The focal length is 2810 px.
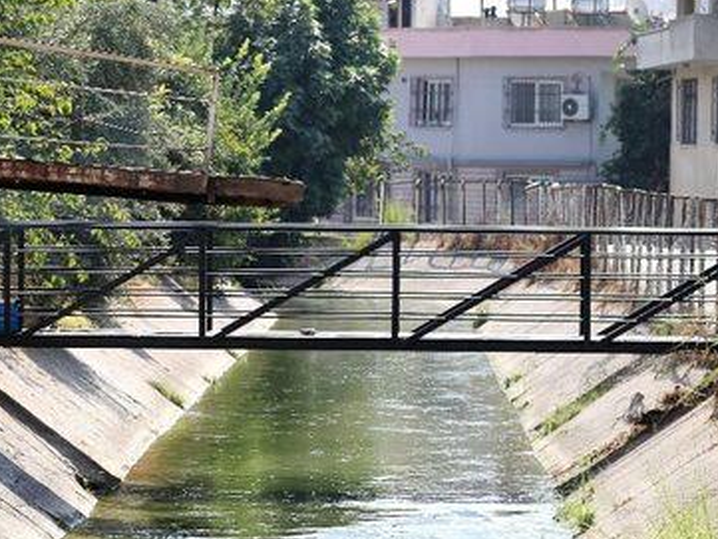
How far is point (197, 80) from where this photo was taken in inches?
2100

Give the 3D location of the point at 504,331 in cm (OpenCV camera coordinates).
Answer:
(273, 116, 5295)

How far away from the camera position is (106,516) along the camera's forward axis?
1065 inches

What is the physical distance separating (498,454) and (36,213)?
677 cm

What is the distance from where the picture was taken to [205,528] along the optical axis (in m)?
26.3

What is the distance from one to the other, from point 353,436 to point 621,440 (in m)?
6.59

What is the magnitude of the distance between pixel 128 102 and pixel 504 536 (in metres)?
21.5

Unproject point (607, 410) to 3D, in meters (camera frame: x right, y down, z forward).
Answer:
(2.86, 1.63, 32.41)

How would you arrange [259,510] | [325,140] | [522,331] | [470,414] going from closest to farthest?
[259,510]
[470,414]
[522,331]
[325,140]

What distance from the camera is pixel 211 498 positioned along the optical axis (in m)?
28.5

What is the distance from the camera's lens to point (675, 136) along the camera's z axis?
7430cm

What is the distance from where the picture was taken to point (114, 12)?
50.3m

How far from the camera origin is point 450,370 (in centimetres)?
4817

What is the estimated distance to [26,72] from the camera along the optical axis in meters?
36.7

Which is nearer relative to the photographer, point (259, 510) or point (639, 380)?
point (259, 510)

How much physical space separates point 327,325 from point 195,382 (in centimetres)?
1504

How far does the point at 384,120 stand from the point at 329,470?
139ft

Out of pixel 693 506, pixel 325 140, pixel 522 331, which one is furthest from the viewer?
pixel 325 140

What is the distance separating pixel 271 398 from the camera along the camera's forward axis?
135ft

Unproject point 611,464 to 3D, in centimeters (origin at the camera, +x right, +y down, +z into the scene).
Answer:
(257, 198, 2863)

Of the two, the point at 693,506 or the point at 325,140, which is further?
the point at 325,140

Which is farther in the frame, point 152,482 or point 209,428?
point 209,428

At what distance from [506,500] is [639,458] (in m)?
1.69
